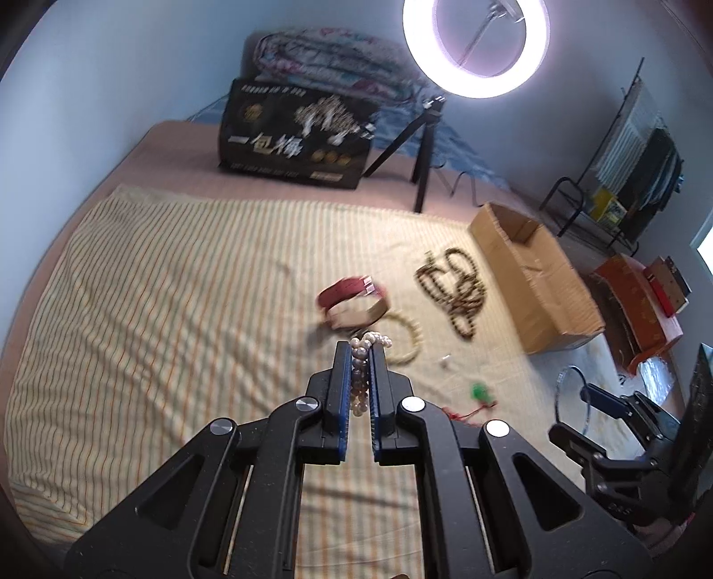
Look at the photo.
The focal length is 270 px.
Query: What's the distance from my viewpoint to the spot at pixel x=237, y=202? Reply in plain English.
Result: From where the picture was taken, the spot at pixel x=237, y=202 is about 326 mm away.
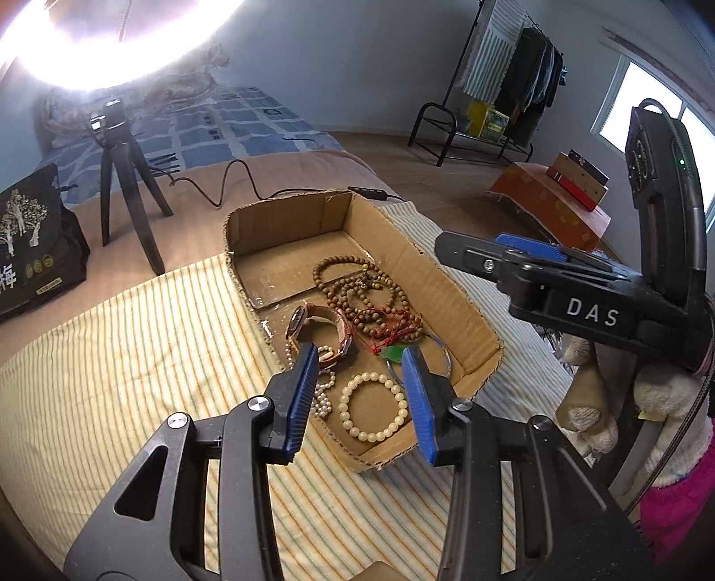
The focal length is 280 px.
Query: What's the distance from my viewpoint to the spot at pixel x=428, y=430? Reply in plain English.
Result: From where the picture was taken, the spot at pixel x=428, y=430 is about 68 mm away.
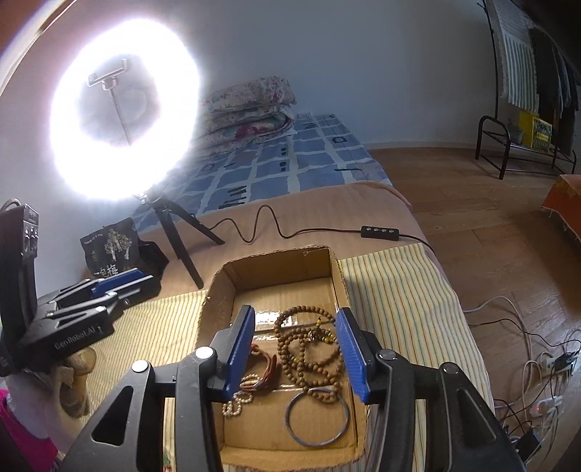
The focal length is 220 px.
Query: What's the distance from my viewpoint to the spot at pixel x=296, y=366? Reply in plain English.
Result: From where the picture was taken, the spot at pixel x=296, y=366 is about 241 mm away.
